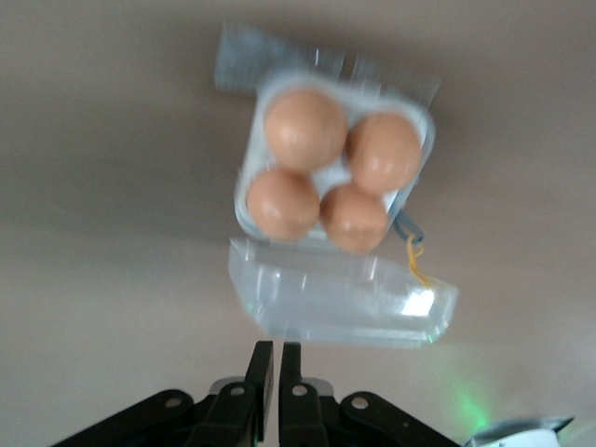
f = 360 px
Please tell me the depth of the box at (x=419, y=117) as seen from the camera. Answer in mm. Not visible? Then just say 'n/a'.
225 mm
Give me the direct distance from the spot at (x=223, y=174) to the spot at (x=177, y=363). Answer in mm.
226 mm
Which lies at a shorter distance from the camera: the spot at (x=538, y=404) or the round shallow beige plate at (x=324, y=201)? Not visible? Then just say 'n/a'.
n/a
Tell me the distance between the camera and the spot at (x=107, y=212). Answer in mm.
248 mm
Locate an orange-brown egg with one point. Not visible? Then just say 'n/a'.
(x=354, y=219)
